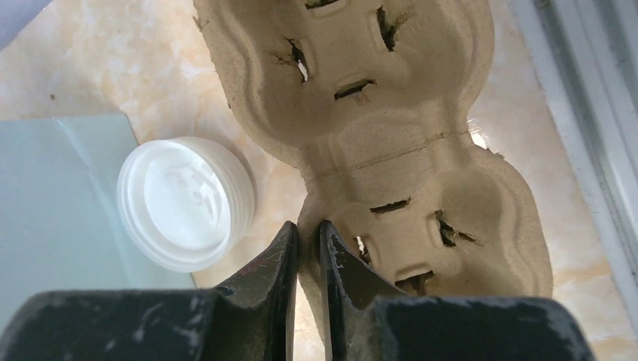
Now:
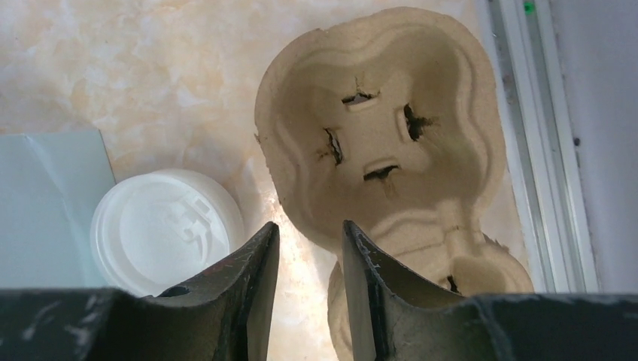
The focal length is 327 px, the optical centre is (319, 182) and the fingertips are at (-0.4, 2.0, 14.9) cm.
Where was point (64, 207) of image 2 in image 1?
[92, 179]
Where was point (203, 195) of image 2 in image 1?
[205, 157]
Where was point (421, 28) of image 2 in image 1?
out of view
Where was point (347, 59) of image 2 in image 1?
out of view
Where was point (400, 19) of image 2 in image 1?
out of view
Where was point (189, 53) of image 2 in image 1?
[184, 25]
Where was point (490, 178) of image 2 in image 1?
[476, 63]
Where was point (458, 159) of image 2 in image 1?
[439, 56]
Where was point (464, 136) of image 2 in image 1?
[443, 14]
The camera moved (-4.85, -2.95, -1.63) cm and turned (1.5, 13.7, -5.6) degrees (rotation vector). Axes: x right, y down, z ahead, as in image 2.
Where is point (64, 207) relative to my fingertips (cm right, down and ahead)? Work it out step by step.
In image 1: (92, 179)
Lens distortion: small
Without the rotation = (92, 179) rotated by (-1.5, -13.7, 5.6) degrees = (-48, 156)
Parallax in x = -48 − 64 = -112 px
Pixels from centre = -48 − 319 = -367 px
Depth = (focal length × move right − pixels from centre × move ahead) / parallax = (327 × (-4.85) − (-367) × (-1.63)) / (-112) = (-1585.95 − 598.21) / (-112) = -2184.16 / (-112) = 19.5 cm
Right of the camera ≈ -15.4 cm
Down from the camera ≈ 1.5 cm
From the fingertips = (right, down, depth) − fingertips = (-15.4, 1.5, 19.5) − (-0.4, 2.0, 14.9) = (-15.0, -0.5, 4.6) cm
Between the fingers? no
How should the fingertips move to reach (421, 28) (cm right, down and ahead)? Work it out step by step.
In image 1: out of view, so can't triangulate
Depth ≈ 14.8 cm
Right of the camera = (x − centre x) × depth / focal length = (421 − 319) × 14.8 / 327 = 4.6 cm
Down from the camera = (y − centre y) × depth / focal length = (28 − 182) × 14.8 / 327 = -7.0 cm
From the fingertips = (right, down, depth) − fingertips = (4.6, -7.0, 14.8) − (-0.4, 2.0, 14.9) = (5.0, -9.0, -0.1) cm
Between the fingers? no
